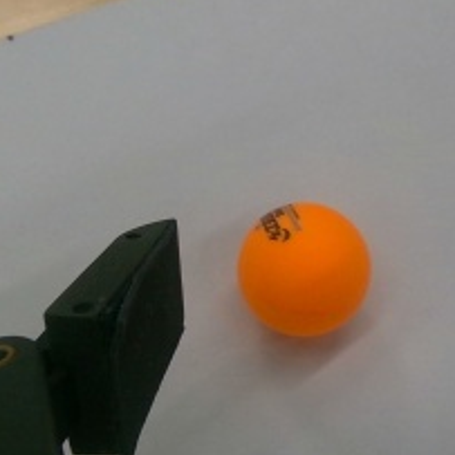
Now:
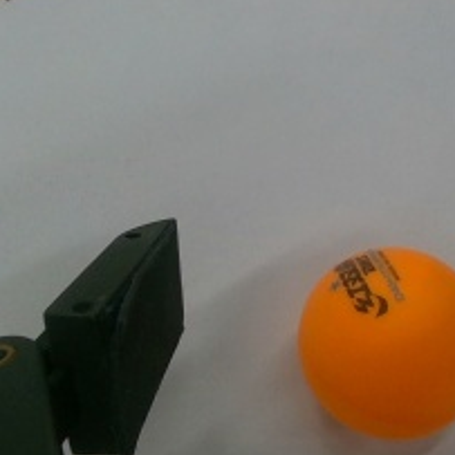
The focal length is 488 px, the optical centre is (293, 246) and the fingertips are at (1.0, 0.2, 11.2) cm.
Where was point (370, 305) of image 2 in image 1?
[278, 235]
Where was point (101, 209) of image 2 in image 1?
[95, 221]
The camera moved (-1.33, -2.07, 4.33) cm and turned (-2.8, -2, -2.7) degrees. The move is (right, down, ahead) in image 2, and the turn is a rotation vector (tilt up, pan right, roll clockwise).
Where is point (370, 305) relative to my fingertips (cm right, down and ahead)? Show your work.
In image 1: (278, 235)
Lens distortion: small
Without the rotation = (278, 235) rotated by (2.8, 2, 2.7) degrees = (296, 211)
Shift in y = 211 − 305 = -94 px
Pixels from centre = 211 − 246 = -35 px
Depth = (focal length × move down − pixels from centre × move ahead) ÷ shift = (488 × (-2.07) − (-35) × 4.33) ÷ (-94) = (-1010.16 − (-151.55)) ÷ (-94) = -858.61 ÷ (-94) = 9.1 cm
Right of the camera = (x − centre x) × depth ÷ focal length = (370 − 293) × 9.1 ÷ 488 = 1.4 cm
Down from the camera = (y − centre y) × depth ÷ focal length = (305 − 246) × 9.1 ÷ 488 = 1.1 cm
From the fingertips = (right, down, depth) − fingertips = (1.4, 1.1, 9.1) − (1.0, 0.2, 11.2) = (0.4, 0.9, -2.1) cm
If I closed now, would that point be between the fingertips? yes
